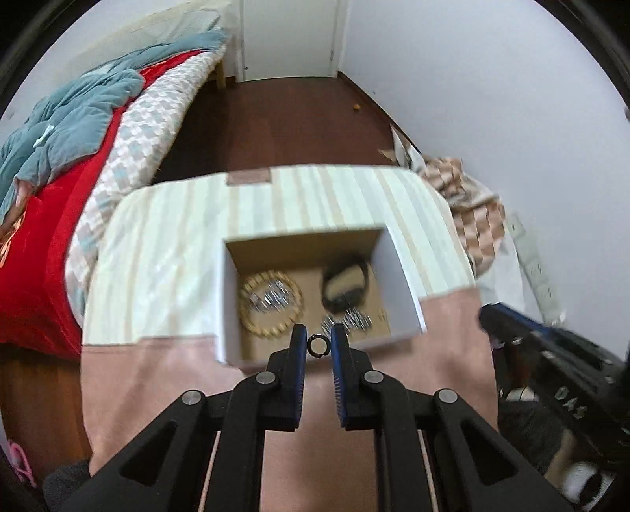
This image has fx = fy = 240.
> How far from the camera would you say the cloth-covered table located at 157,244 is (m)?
Roughly 0.295 m from the viewpoint.
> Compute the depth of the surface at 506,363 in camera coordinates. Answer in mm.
That's 649 mm.
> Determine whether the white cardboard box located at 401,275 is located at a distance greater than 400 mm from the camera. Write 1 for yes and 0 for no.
0
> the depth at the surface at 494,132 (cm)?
Roughly 60.6 cm.
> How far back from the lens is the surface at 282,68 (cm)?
Estimated at 161.8 cm.
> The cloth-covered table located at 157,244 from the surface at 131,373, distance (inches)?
Best guess: 7.3 in.
